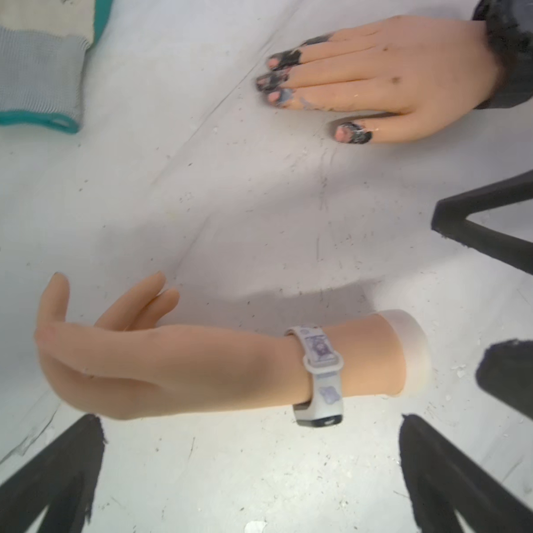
Suppose the picture were reflected as in a mirror. Where would the gripper sit relative to the teal-and-white glove at pixel <37, 36>, left or right?

left

Someone behind the camera has a finger on the teal-and-white glove at pixel <37, 36>. Should I tell them to slide it right or left to reach the black watch at pixel <531, 28>?

right

Which way should the camera turn, right or left, for the black watch at pixel <531, 28> to still be visible after whatever is at the centre of the current view has left the frame?

right

